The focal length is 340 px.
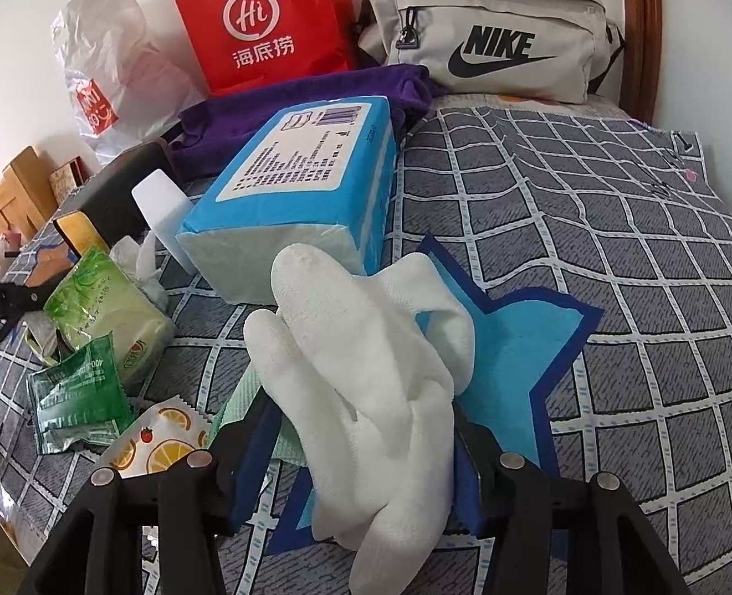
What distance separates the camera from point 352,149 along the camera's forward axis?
16.1 centimetres

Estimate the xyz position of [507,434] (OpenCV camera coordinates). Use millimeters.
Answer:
(53, 50, 112)

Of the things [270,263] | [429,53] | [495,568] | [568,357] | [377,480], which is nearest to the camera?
[495,568]

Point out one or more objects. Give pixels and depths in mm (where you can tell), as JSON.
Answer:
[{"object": "blue star", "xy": [526, 339], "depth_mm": 133}, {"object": "mint cloth", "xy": [248, 400]}, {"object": "Nike pouch", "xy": [486, 51], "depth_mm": 321}, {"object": "blue tissue pack", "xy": [293, 179], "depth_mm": 149}]

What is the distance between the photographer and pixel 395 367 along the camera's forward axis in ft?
0.30

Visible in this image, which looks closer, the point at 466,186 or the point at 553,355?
the point at 553,355

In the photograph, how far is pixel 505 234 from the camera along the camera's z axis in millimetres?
180

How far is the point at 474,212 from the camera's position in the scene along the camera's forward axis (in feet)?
0.66

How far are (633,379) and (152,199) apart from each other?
28.6 centimetres

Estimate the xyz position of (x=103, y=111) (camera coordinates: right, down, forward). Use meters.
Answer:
(-0.406, -0.297, 0.354)

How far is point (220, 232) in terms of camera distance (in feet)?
0.46

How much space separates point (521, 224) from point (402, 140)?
0.481 ft

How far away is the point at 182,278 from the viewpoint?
0.675ft

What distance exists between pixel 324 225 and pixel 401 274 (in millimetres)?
39

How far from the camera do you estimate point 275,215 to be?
0.14 m

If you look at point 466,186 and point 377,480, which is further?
point 466,186

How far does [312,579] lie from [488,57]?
1.615 ft

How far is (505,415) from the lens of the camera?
11.7 cm
